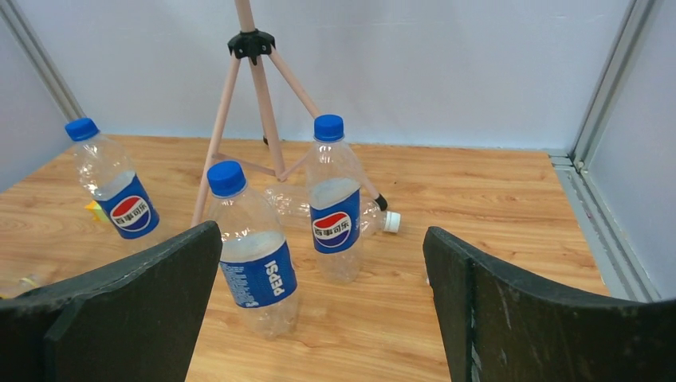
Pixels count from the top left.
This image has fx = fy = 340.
> When the white cap near (393, 216) is spotted before the bottle near (257, 267) during a straight side-to-side glance across the photo, toward which side, right or left, is the glance moving?
left
> Asked which side of the bottle near (257, 267) the white cap near (393, 216) is on, which answer would be the truth, left or right?
right
> If a second camera were placed far out along the first camera's view direction, facing back at it, which object would it see as closer, the white cap near (393, 216) or the bottle near (257, 267)?
the white cap
> For a time-of-flight sensor at the lens, would the bottle near (257, 267) or the white cap near (393, 216) return its echo later? Answer the white cap near (393, 216) or the bottle near (257, 267).
the white cap
